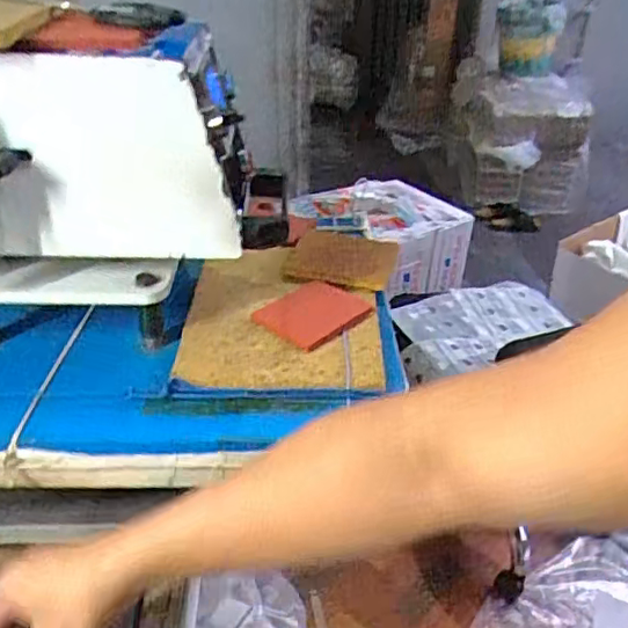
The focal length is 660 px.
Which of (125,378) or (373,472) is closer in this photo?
(373,472)

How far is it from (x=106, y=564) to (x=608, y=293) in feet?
6.90

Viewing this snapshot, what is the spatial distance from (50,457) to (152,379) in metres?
0.10

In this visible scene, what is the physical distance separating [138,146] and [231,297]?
202 millimetres

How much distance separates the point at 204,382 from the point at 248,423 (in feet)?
0.18

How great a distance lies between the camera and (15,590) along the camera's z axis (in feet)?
1.45

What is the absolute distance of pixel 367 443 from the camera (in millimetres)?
390

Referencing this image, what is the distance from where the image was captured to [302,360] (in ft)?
1.91

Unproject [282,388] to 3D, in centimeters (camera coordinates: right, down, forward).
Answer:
(-2.7, 6.2, 55.1)

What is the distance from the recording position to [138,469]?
0.52 meters

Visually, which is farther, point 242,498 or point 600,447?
point 242,498

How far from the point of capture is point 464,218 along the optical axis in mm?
1872

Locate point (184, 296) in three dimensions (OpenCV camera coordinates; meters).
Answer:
(-0.125, -0.017, 0.640)

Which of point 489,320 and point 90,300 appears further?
point 489,320

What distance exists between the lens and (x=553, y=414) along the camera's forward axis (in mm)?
301

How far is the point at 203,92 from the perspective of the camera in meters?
0.49

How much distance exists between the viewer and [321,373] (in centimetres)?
56.5

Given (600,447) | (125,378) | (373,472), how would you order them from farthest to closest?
1. (125,378)
2. (373,472)
3. (600,447)

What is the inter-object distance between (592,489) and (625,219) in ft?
7.71

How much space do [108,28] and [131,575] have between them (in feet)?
1.25

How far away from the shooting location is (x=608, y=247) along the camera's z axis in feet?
7.32

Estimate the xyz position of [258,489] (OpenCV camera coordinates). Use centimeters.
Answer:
(-3.4, 10.8, 40.5)

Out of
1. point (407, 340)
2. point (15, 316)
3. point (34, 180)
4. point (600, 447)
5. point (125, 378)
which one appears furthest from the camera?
point (407, 340)
